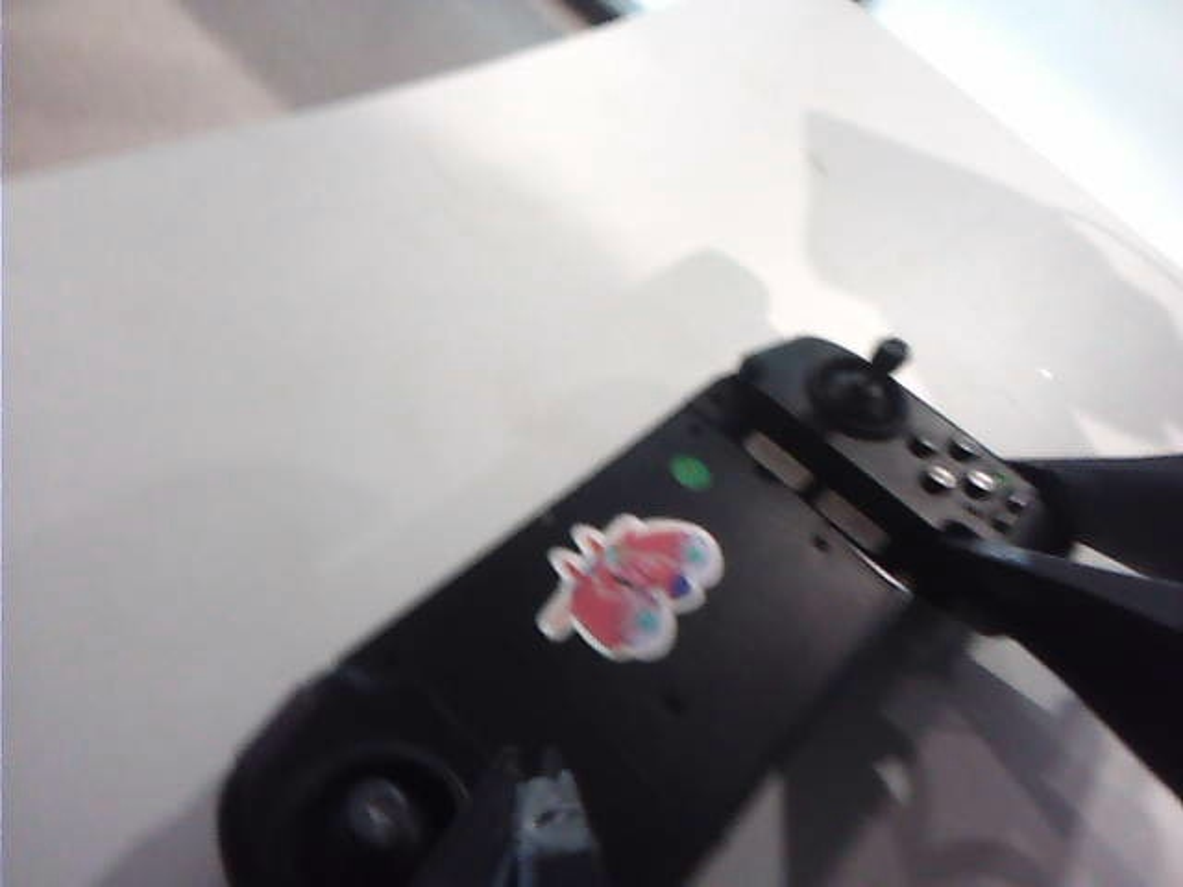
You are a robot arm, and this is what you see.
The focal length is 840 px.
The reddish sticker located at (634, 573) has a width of 4 cm.
